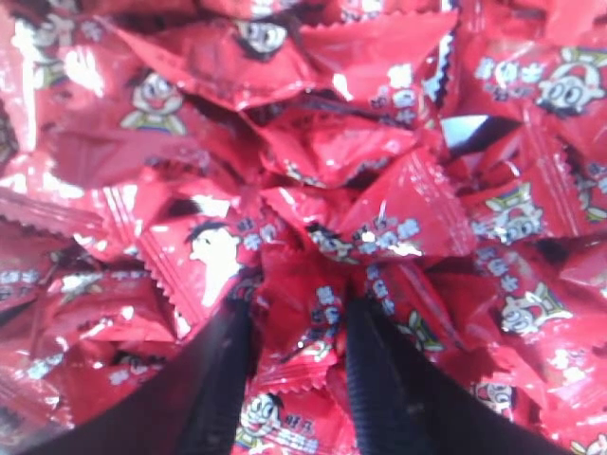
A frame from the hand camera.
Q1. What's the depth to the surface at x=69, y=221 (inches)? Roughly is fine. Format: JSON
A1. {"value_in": 4}

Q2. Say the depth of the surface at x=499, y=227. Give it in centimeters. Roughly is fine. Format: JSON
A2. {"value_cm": 11}

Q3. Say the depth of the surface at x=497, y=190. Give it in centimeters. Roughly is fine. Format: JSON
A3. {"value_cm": 11}

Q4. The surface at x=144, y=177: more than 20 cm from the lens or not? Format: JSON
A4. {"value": false}

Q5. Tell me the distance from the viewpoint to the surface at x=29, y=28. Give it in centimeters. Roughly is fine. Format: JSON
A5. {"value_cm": 9}

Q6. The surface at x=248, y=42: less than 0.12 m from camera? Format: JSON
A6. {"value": true}

